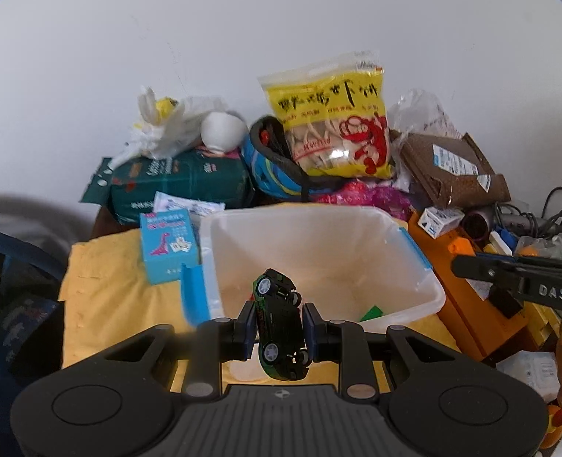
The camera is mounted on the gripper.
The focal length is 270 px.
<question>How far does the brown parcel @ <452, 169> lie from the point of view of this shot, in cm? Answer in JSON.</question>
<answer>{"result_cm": 48.7}</answer>
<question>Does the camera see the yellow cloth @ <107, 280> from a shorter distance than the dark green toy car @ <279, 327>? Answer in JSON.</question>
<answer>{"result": false}</answer>
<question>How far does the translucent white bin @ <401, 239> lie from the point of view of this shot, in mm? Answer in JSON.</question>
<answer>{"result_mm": 356}</answer>
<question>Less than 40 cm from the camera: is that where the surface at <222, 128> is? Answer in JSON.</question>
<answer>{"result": false}</answer>
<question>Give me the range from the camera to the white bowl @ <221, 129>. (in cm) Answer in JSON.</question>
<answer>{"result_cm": 49.5}</answer>
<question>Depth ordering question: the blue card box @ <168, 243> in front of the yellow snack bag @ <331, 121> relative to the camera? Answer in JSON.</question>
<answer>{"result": true}</answer>
